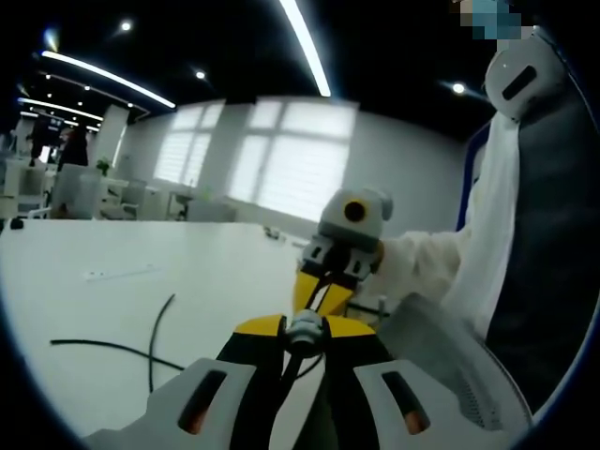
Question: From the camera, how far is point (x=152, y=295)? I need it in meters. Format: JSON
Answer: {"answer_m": 0.38}

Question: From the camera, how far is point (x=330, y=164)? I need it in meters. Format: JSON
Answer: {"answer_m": 2.39}

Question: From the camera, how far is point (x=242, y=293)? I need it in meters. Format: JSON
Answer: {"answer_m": 0.58}

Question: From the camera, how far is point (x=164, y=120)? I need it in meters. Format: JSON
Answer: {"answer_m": 3.12}

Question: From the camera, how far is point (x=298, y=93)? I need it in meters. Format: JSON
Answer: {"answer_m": 2.42}

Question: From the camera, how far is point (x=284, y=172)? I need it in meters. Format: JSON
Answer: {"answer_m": 2.54}

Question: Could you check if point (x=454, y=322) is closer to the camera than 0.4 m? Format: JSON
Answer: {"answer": true}

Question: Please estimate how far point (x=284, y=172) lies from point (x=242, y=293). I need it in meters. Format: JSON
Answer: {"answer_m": 2.16}

